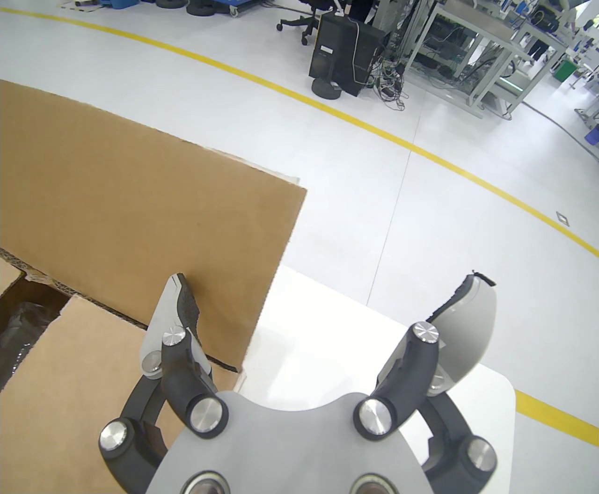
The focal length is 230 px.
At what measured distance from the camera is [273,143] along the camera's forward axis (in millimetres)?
1456

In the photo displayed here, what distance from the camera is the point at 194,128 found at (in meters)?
1.404

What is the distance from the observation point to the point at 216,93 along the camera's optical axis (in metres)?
1.617

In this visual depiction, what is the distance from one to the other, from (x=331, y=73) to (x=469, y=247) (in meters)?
1.721

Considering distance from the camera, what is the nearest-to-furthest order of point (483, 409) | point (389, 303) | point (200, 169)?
point (200, 169), point (483, 409), point (389, 303)

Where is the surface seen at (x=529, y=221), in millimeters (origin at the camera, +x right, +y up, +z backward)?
(1670, 217, -1517)

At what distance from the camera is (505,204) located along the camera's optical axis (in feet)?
5.092

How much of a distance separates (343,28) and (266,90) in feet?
2.469

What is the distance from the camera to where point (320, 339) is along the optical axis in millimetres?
330

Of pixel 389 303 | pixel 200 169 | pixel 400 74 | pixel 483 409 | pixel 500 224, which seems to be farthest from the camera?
pixel 400 74

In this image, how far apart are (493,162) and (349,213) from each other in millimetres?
1566

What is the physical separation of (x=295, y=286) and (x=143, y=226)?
0.275 meters

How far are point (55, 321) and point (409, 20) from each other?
142.94 inches

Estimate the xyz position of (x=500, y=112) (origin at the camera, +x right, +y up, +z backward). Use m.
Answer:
(2.331, 1.585, -2.361)

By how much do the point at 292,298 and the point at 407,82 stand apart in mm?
2883

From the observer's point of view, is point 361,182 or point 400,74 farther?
point 400,74

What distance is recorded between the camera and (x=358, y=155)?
5.007 ft

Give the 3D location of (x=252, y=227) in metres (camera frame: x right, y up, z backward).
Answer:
(-0.019, 0.010, -0.101)

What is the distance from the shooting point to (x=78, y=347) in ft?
0.886

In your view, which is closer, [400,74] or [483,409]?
[483,409]

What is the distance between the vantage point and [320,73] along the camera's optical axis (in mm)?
1913

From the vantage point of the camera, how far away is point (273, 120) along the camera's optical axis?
5.141 ft

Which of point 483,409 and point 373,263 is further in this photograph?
point 373,263
